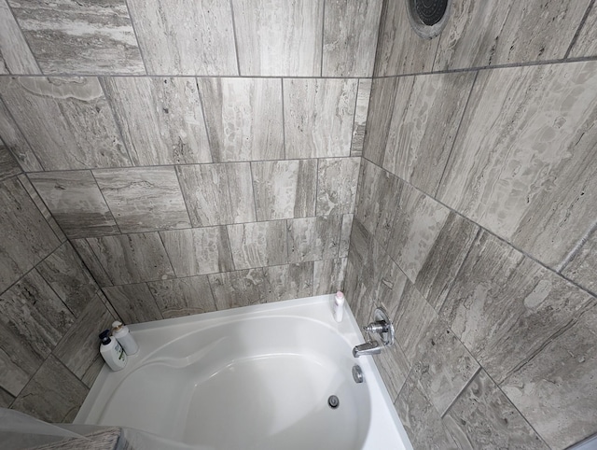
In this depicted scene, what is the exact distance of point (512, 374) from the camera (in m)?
0.45

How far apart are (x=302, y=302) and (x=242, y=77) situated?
116 centimetres

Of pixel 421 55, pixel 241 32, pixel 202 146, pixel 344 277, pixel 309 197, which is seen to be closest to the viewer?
pixel 421 55

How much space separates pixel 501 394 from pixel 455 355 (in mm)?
113

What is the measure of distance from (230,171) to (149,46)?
0.45m

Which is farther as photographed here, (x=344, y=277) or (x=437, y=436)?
(x=344, y=277)

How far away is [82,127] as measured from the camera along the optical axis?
2.62 feet

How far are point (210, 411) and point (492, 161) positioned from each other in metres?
1.62

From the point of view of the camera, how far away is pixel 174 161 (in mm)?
901

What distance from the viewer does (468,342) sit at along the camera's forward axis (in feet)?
1.79

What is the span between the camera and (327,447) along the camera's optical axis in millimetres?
1115

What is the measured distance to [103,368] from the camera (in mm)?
1064

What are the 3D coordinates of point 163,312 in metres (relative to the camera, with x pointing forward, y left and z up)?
(1.23, 0.72, -0.46)

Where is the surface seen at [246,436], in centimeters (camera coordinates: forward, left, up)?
(117, 26, -107)

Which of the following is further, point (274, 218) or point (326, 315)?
point (326, 315)

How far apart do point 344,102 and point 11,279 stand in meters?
1.28

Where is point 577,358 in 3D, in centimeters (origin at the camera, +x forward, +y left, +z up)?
(35, -42, -20)

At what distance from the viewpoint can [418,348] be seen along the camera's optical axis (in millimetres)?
734

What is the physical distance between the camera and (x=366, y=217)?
3.38 feet

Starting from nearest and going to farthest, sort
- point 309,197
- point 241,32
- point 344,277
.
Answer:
1. point 241,32
2. point 309,197
3. point 344,277

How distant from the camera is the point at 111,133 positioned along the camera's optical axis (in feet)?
2.69

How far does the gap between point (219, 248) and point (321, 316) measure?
2.31ft
